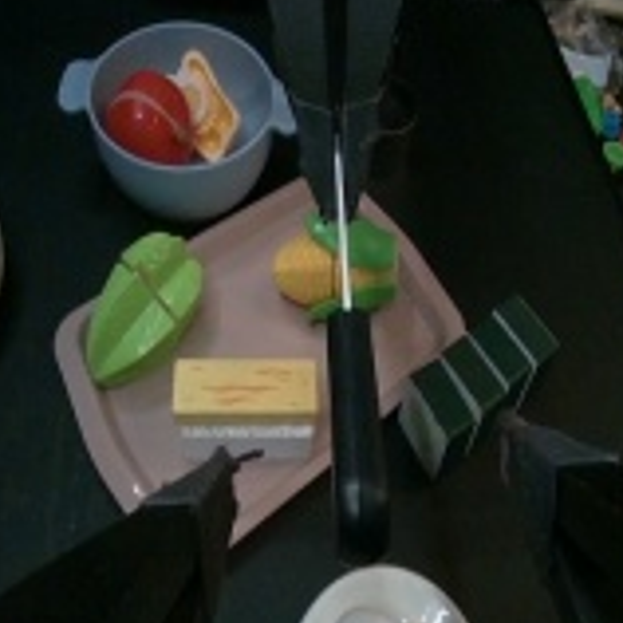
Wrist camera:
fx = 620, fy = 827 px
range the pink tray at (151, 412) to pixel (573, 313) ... 32.6 cm
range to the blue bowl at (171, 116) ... 49.2 cm
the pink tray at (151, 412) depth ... 41.3 cm
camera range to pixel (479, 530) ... 38.6 cm
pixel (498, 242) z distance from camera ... 51.4 cm
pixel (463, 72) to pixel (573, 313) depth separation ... 14.3 cm
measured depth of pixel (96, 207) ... 50.5 cm
